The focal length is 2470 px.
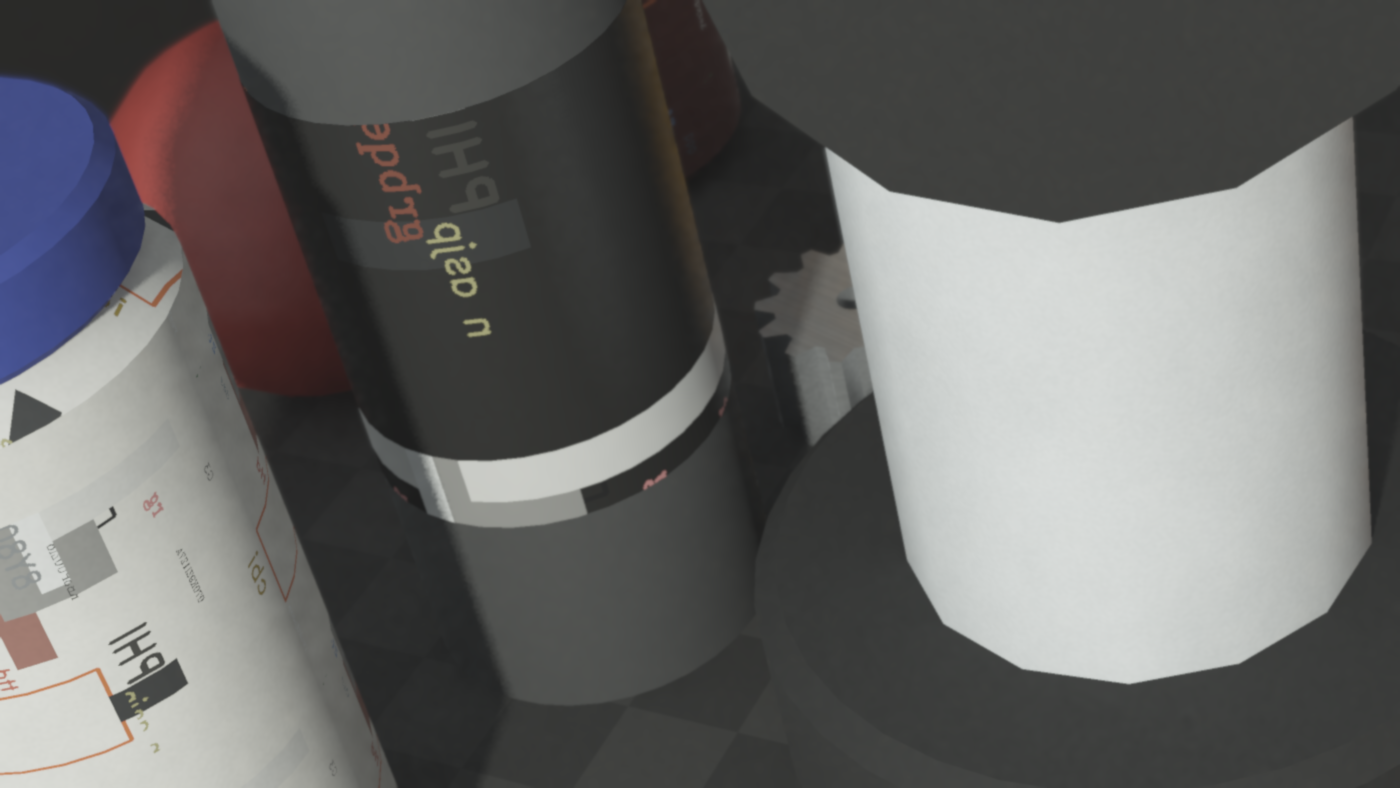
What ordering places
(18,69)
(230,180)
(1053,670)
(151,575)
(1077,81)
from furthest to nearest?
(18,69) > (230,180) > (1053,670) > (151,575) > (1077,81)

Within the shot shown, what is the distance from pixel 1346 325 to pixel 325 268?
0.147 m

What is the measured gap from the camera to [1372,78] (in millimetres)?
267

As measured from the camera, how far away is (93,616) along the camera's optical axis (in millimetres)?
305

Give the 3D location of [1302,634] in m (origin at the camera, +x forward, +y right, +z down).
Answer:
(0.342, 0.083, 0.033)

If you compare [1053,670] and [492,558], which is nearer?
[1053,670]

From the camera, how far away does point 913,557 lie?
1.193ft

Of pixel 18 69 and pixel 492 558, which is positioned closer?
pixel 492 558

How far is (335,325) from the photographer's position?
37.9 centimetres

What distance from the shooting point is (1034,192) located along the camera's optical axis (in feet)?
0.898

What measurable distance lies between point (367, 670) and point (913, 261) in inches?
6.18

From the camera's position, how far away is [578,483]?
1.251ft

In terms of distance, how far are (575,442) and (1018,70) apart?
13.1 cm

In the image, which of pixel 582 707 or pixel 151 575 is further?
pixel 582 707

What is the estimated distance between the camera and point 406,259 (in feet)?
1.167

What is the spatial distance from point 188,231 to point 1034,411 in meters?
0.193

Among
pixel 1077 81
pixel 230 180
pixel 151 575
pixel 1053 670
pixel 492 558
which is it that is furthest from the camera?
pixel 230 180

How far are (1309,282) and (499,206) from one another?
0.113 metres

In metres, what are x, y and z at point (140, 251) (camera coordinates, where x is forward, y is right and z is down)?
(0.308, -0.070, -0.018)

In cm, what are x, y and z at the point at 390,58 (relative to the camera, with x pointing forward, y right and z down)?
(33.4, -4.2, -4.5)

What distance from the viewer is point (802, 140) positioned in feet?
1.747

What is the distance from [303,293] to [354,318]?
0.083 metres

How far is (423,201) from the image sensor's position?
1.143 feet
